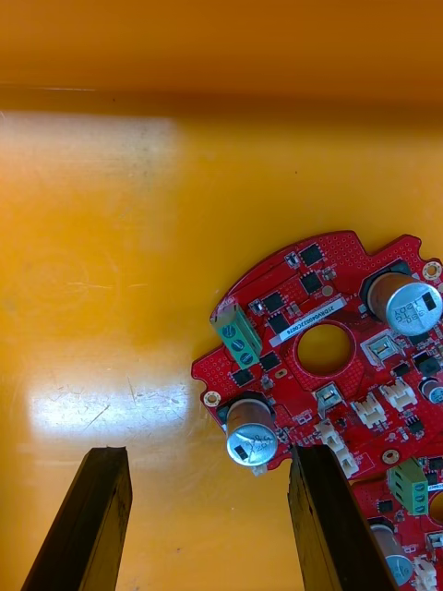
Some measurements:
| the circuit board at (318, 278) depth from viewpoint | 4.6 in |
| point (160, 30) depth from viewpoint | 3.7 in |
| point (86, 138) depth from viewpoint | 4.0 in |
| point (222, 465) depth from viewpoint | 5.9 in |
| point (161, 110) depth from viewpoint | 4.0 in |
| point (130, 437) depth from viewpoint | 5.6 in |
